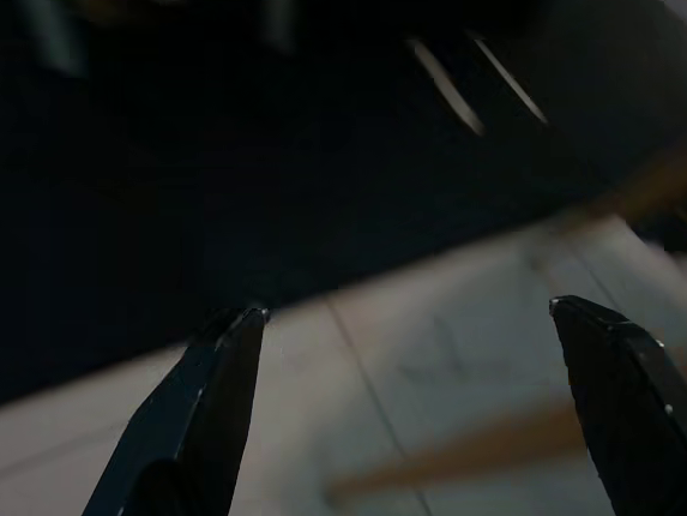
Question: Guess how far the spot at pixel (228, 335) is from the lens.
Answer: roughly 8.9 centimetres

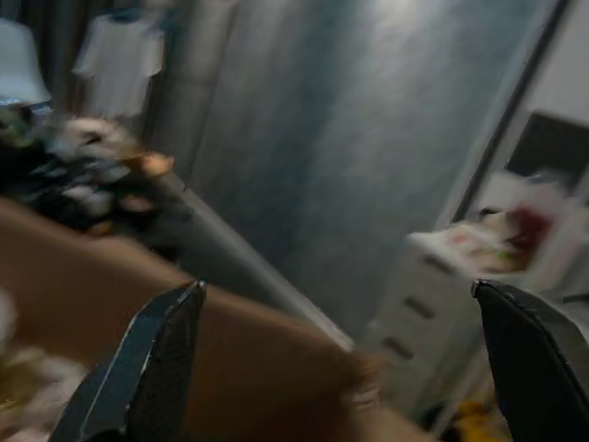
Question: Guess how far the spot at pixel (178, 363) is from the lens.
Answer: roughly 9.1 centimetres

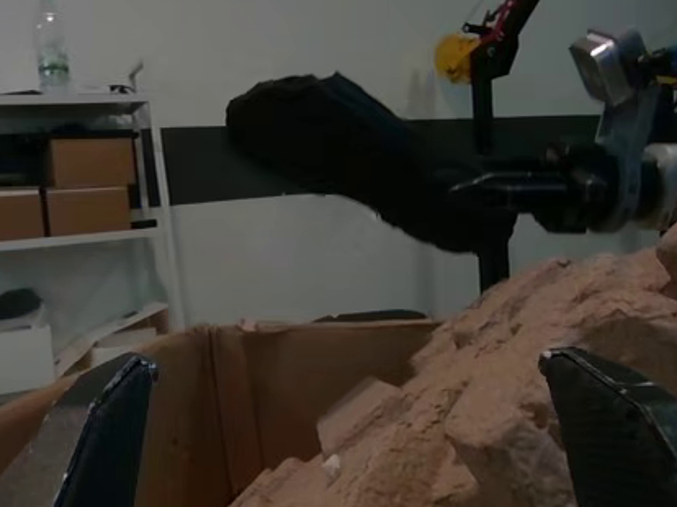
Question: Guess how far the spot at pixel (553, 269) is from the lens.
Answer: roughly 30.8 centimetres

